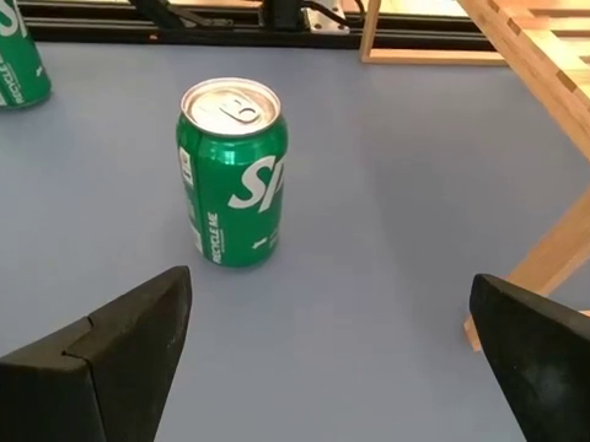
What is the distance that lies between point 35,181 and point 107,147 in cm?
6.7

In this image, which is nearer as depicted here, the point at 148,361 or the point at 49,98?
the point at 148,361

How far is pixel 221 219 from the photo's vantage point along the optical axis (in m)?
0.248

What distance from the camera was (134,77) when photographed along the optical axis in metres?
0.446

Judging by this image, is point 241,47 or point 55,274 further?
point 241,47

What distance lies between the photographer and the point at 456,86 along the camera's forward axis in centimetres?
49.1

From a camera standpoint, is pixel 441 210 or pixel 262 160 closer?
pixel 262 160

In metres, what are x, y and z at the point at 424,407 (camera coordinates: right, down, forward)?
(0.080, 0.115, 0.244)

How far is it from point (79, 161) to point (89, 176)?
0.022m

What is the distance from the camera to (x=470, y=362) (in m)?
0.265

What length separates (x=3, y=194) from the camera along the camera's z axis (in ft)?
1.068

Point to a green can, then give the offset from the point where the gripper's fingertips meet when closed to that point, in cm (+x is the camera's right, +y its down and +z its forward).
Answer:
(229, 172), offset (-4.7, -4.6, 11.0)

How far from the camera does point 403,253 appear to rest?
0.320 meters

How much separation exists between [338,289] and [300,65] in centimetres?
31.4

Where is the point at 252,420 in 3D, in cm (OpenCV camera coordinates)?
(-2.5, 11.7, 23.2)

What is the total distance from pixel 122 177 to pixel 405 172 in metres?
0.259

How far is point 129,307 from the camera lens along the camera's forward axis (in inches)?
3.09

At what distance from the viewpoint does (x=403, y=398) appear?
24.6 cm
